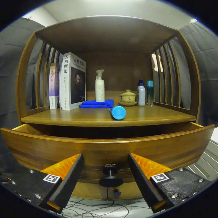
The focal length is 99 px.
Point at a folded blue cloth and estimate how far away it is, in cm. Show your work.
Position in the image: (97, 104)
Endpoints: (82, 103), (113, 103)
Size in the image = 113 - 82 = 31 px
True size ~ 13.3 cm
Distance = focal length * true size / size in the image = 99 * 13.3 / 31 = 42.5 cm
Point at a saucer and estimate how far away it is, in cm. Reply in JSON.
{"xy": [128, 104], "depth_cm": 43.8}
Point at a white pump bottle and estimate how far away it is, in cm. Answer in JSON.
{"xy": [99, 86], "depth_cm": 44.2}
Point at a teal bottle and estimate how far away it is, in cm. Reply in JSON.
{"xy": [150, 90], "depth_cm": 45.2}
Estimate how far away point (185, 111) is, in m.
0.258
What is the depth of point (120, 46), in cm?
41.5
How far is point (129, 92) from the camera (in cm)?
45.3
